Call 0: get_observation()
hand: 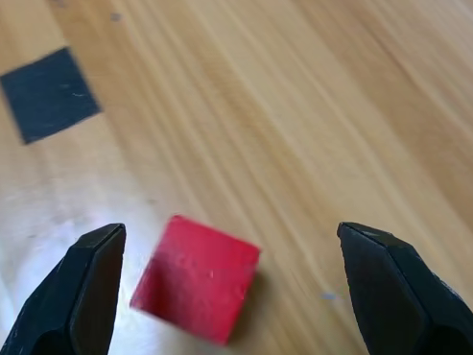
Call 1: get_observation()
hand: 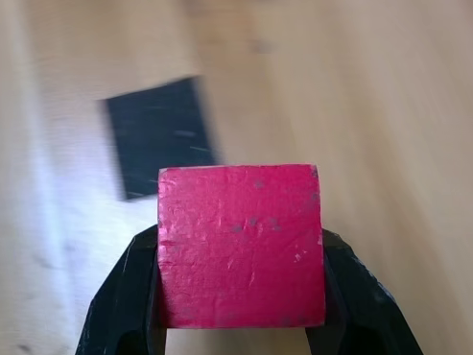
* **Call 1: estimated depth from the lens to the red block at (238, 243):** 9 cm
